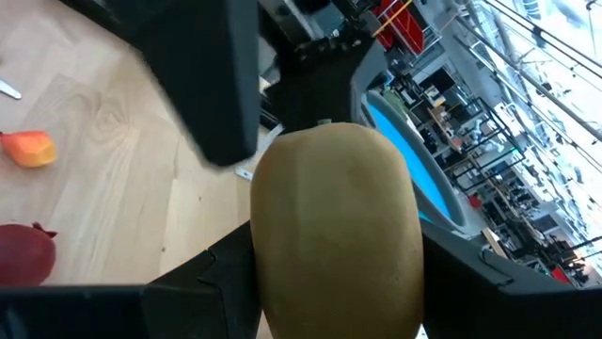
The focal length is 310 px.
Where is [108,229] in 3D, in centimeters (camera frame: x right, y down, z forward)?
(-17.5, 5.2, 27.1)

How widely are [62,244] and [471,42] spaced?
5.72 m

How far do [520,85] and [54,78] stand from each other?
5665mm

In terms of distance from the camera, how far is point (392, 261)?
0.07 meters

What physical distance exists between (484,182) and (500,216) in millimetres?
579

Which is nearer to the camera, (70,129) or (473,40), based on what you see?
(70,129)

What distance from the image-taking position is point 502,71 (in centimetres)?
461.9

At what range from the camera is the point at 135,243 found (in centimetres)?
28.2

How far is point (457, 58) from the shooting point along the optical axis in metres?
4.80

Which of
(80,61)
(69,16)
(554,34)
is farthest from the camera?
(554,34)

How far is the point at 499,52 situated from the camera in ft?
15.03

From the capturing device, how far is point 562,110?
4.34 metres

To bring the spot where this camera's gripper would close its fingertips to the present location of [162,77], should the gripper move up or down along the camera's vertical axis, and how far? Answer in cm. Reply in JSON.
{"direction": "up", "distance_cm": 3.8}

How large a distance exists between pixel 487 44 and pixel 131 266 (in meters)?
5.69

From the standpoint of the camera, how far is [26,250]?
0.19 metres

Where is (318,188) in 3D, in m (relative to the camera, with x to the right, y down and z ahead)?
(0.004, 0.004, 0.068)

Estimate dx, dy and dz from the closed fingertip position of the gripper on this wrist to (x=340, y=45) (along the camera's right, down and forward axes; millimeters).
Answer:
(8, -79, 36)

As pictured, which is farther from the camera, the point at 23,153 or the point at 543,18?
the point at 543,18

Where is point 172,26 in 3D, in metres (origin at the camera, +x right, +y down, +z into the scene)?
(-0.026, -0.029, 0.061)

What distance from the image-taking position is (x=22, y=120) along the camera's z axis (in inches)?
10.63

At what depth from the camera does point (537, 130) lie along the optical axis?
452.7 cm

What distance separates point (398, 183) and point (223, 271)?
1.68 inches

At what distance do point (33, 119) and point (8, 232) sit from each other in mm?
139

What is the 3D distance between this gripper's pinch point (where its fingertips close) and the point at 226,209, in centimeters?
30.7

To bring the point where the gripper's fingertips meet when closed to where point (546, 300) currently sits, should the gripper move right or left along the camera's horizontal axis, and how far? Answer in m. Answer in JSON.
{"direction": "right", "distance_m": 0.027}

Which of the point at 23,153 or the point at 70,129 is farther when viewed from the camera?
the point at 70,129

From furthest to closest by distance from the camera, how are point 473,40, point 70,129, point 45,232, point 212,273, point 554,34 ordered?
1. point 473,40
2. point 554,34
3. point 70,129
4. point 45,232
5. point 212,273
